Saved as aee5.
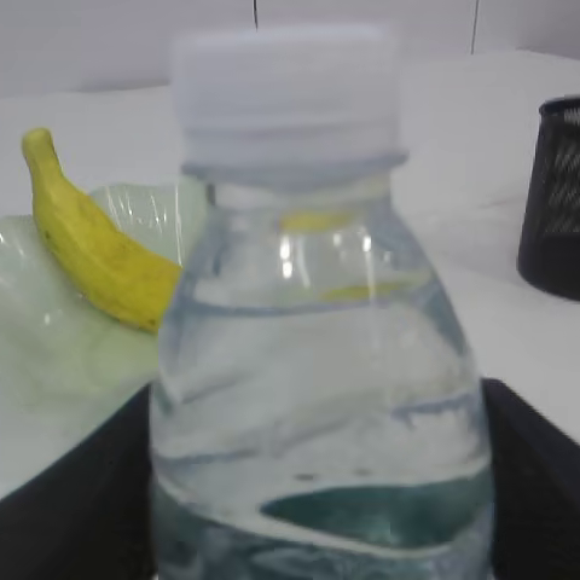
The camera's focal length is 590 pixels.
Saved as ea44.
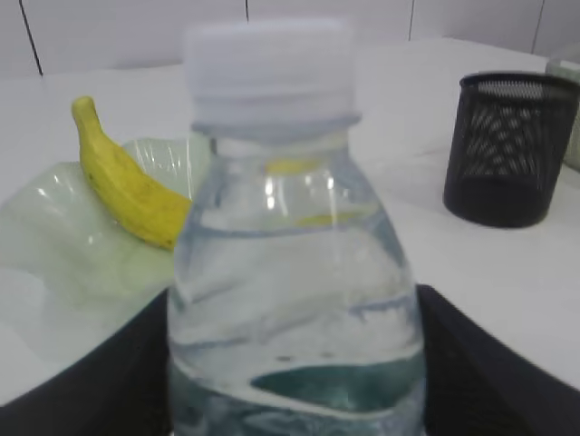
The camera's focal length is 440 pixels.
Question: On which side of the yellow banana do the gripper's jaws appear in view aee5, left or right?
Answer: right

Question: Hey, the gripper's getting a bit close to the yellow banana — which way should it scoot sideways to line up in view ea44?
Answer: left

